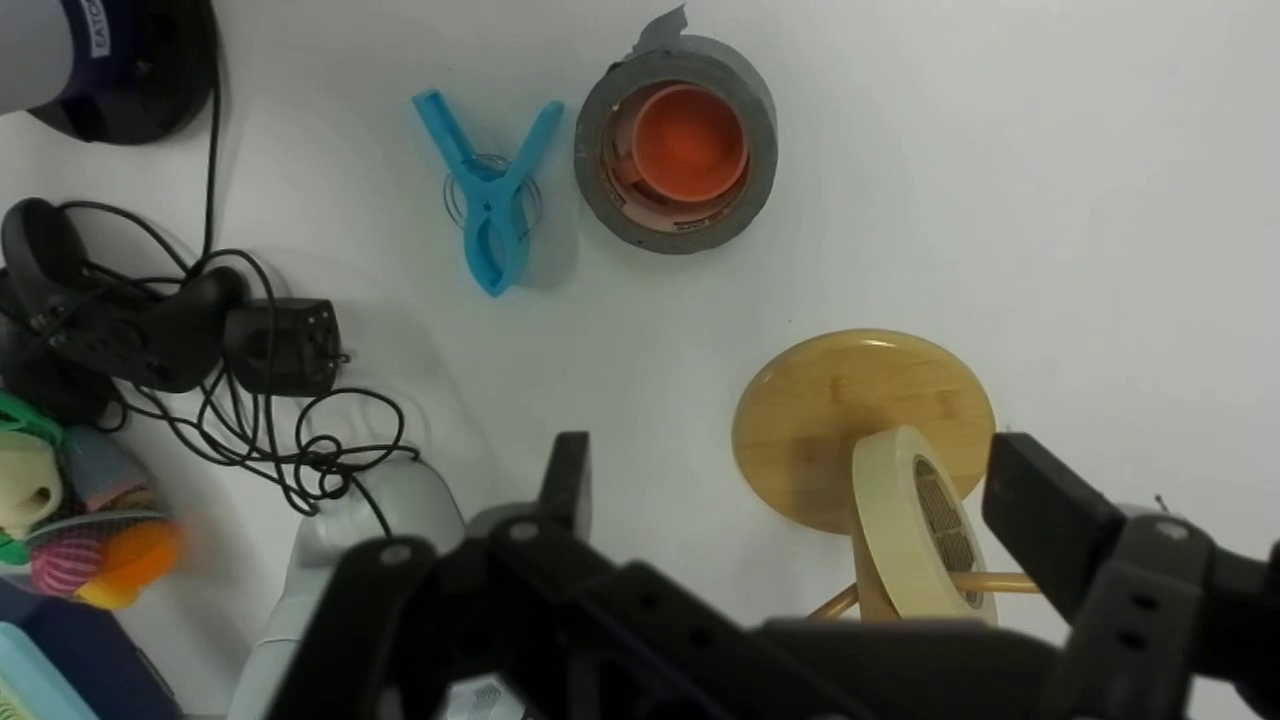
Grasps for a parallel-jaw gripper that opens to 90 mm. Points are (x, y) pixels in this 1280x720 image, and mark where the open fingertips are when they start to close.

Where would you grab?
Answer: [[448, 201], [563, 178]]

